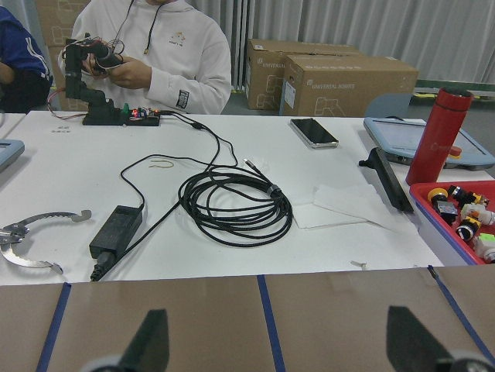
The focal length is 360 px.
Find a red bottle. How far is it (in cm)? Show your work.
Pixel: (452, 102)
Edge pixels: (421, 181), (458, 89)
Size in pixels = sqrt((458 - 421)^2 + (181 - 89)^2) = 99 px
Actual size: about 20.4 cm
Distance from the camera = focal length * actual size / size in pixels = 360 * 20.4 / 99 = 74.2 cm
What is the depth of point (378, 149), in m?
0.866
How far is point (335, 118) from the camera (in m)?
1.109
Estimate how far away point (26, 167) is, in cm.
76.8
